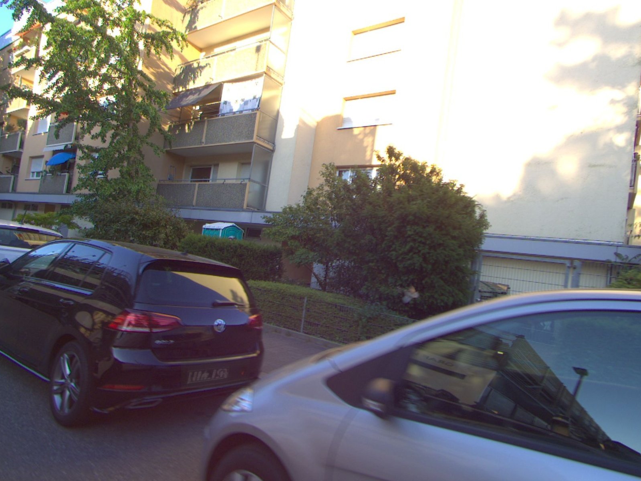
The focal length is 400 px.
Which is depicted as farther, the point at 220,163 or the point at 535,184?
the point at 220,163

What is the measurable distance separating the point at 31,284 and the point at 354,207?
5680 millimetres

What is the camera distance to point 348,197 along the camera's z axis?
8.08 m

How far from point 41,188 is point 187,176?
363 inches

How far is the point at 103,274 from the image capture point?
131 inches

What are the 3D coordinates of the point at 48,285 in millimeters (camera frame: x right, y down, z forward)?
(-2544, 411, 3752)

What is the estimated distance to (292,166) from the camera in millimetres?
16096

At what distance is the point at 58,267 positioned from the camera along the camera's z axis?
3.86 m

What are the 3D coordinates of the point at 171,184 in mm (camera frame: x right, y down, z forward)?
(-6920, -2496, 18664)

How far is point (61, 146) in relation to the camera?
21949 mm

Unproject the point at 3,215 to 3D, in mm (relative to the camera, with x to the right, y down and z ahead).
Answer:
(-21547, -1644, 27440)

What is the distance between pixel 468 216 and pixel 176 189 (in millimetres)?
14555

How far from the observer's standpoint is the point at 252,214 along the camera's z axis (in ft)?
49.5

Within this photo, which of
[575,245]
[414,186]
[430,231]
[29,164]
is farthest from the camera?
[29,164]

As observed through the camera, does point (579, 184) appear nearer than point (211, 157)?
Yes

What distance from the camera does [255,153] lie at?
16.0 meters

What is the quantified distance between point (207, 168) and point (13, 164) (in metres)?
18.8

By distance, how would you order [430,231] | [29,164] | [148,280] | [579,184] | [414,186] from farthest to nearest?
[29,164]
[579,184]
[414,186]
[430,231]
[148,280]

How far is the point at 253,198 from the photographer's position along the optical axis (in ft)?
56.0

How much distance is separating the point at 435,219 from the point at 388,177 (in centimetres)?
284

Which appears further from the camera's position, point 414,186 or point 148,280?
point 414,186

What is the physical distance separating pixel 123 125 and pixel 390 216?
12758 mm

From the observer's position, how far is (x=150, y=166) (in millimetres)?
19016
